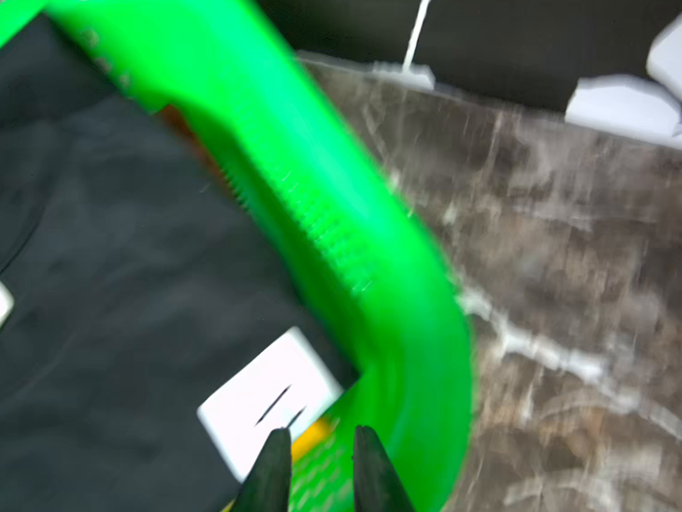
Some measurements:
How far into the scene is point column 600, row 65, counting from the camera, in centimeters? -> about 19.4 centimeters
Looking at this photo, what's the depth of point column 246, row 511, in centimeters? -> about 5.9 centimeters
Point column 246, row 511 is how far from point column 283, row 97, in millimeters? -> about 127 millimeters
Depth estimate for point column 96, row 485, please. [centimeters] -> about 11.4 centimeters
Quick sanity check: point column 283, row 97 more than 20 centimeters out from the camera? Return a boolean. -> false
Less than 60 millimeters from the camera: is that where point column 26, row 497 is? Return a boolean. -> false
